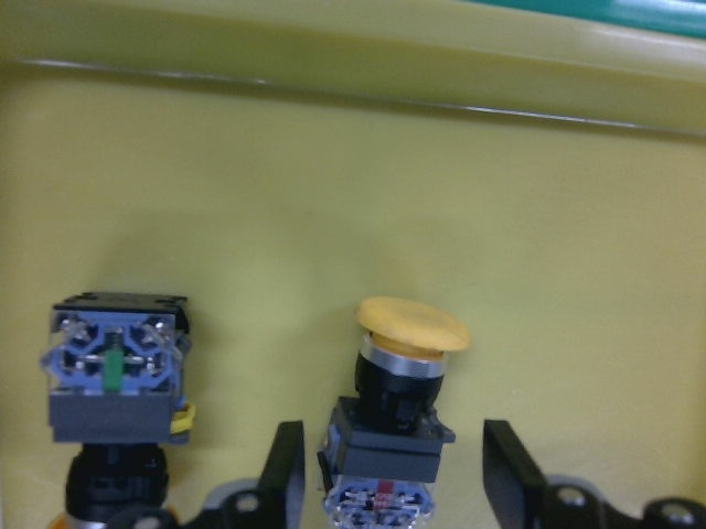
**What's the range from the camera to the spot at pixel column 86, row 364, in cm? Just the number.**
14.4

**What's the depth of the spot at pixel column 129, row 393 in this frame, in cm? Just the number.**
14.5

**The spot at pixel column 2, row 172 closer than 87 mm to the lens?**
No.

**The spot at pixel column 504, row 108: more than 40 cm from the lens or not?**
No.

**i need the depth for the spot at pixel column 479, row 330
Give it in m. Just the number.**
0.198

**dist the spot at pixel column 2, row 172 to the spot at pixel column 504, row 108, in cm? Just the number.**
16.8

